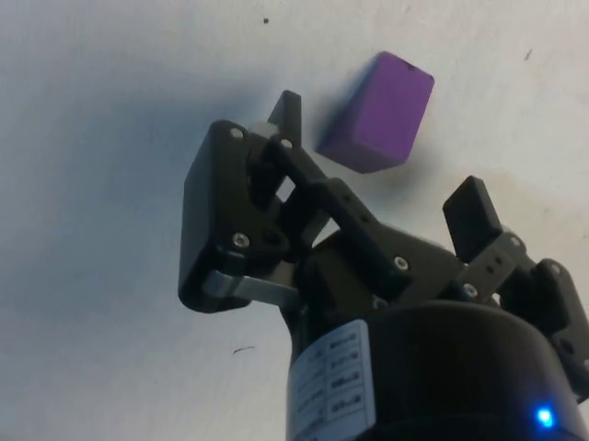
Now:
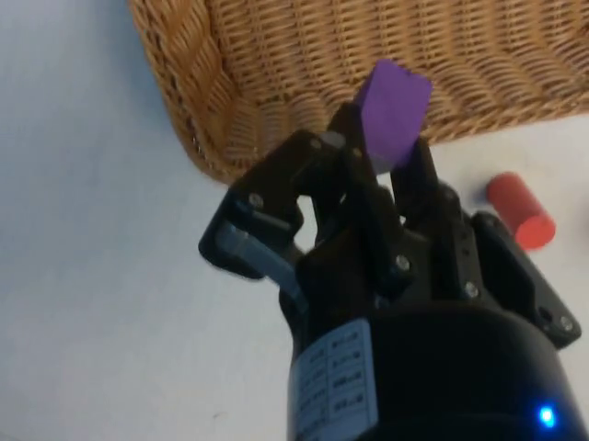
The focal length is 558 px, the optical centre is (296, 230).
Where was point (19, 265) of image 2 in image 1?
out of view
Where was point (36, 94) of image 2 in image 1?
out of view
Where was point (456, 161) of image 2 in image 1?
out of view
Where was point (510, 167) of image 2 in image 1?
out of view
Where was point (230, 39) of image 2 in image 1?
out of view
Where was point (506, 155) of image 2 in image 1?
out of view
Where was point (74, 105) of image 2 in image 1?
out of view
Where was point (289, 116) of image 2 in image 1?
out of view
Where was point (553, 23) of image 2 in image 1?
out of view
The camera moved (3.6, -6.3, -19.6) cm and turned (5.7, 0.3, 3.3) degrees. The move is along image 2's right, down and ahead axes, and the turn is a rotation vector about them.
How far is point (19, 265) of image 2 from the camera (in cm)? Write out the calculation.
In image 1: out of view, so can't triangulate
Depth ≈ 44.4 cm
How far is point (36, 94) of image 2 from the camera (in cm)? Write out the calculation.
In image 1: out of view, so can't triangulate
Depth ≈ 36.8 cm
